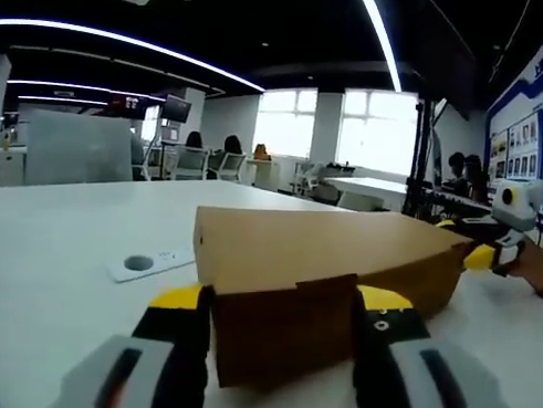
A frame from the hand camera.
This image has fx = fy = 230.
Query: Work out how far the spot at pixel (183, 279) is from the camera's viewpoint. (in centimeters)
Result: 25.5 cm.
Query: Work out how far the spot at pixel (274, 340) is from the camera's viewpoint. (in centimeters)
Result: 11.4 cm.
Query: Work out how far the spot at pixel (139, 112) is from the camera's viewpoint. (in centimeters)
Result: 274.8 cm.
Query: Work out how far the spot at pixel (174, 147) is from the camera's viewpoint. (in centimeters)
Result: 303.3 cm.
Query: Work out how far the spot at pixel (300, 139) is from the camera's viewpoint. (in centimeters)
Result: 537.3 cm.
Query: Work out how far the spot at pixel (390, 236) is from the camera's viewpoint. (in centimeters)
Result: 20.7 cm.
